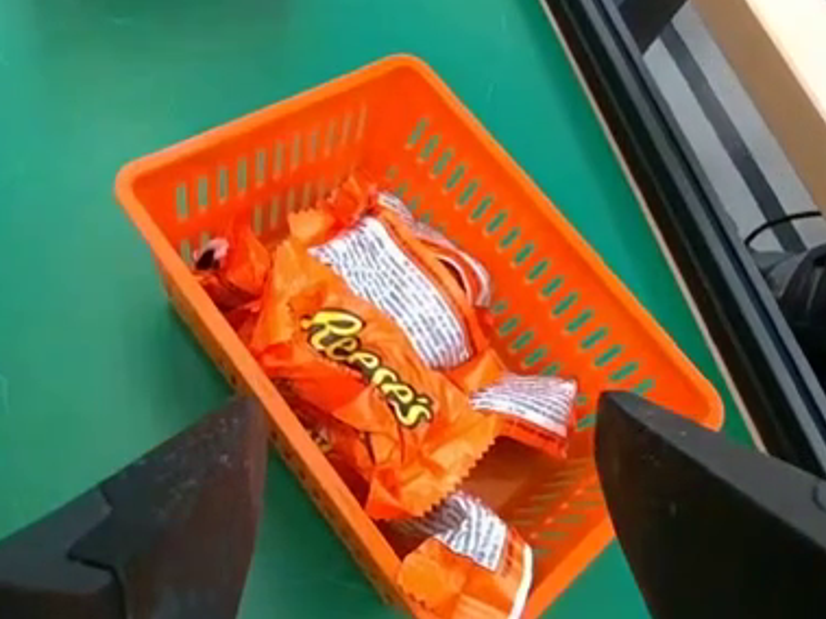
<question>To close the gap between the orange packet at [469, 567] and the orange-red candy packet at [338, 354] by moving only the orange packet at [469, 567], which way should the arm slide it in the image, left or right?</question>
<answer>left</answer>
<question>Suppose the picture is reflected across a vertical line. Would the orange packet at [469, 567] then sit to the left or right of the orange-red candy packet at [338, 354]?</question>
<answer>left</answer>
